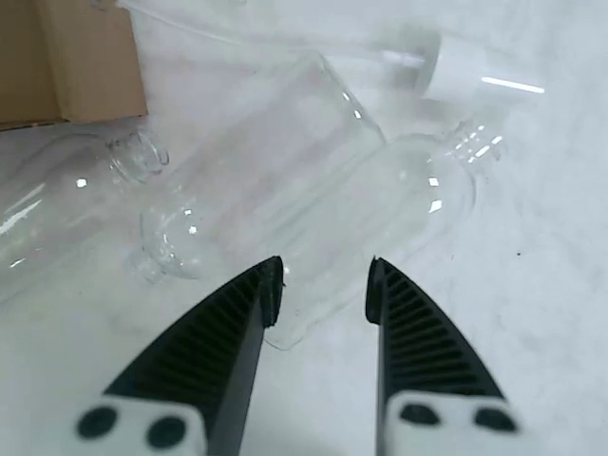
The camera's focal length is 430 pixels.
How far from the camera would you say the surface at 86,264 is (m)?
~0.204 meters.
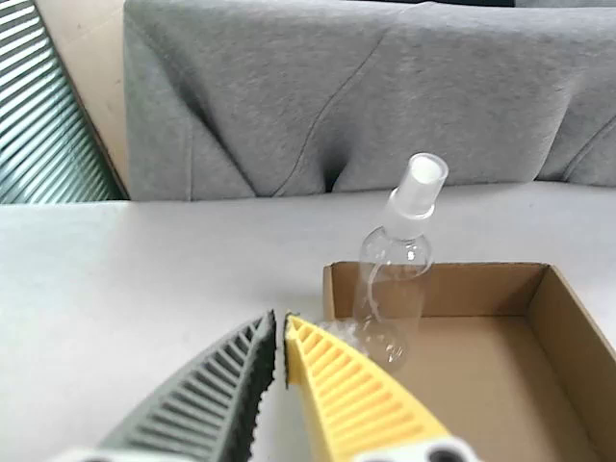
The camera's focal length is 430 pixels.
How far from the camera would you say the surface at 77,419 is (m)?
~0.296 meters.
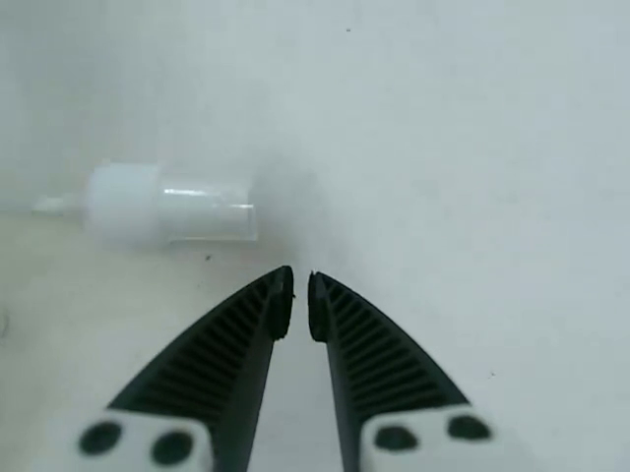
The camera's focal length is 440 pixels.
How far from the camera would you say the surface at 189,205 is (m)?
~0.138 meters.
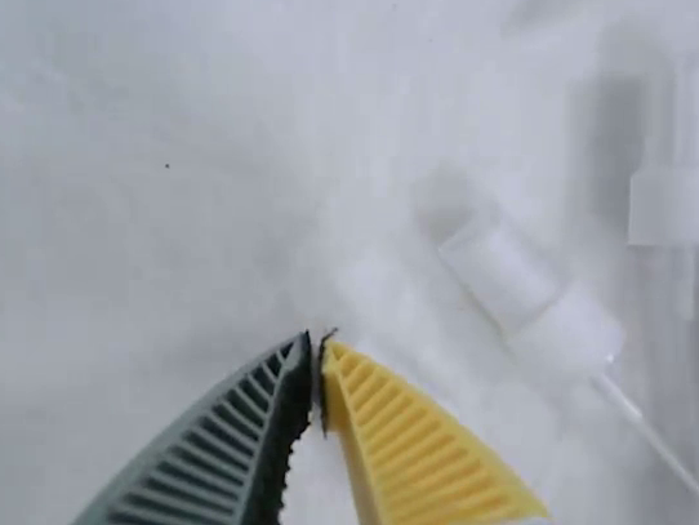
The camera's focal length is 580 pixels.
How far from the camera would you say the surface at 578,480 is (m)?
~0.141 meters.
